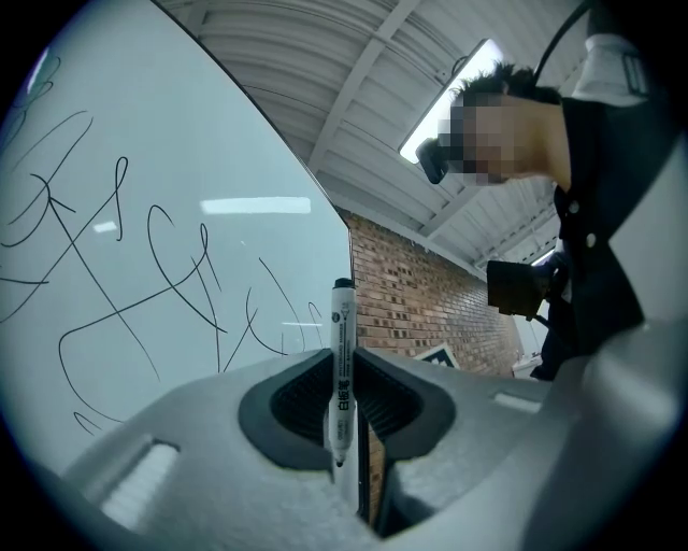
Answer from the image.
the black-capped marker at x=342, y=366 camera distance: 9.8 centimeters
the spot at pixel x=458, y=264 distance from lens: 240.6 centimeters
distance from the spot at pixel x=262, y=172 to the black-capped marker at x=342, y=366: 33.6 centimeters
nearer to lens (the spot at pixel x=254, y=357 / the spot at pixel x=305, y=156): The spot at pixel x=254, y=357
distance from the spot at pixel x=254, y=357 to the spot at pixel x=305, y=156: 175.0 centimeters
the spot at pixel x=416, y=215 to the spot at pixel x=458, y=264 dist: 121.4 centimeters
depth diff the spot at pixel x=341, y=177 - the spot at pixel x=229, y=327: 142.0 centimeters
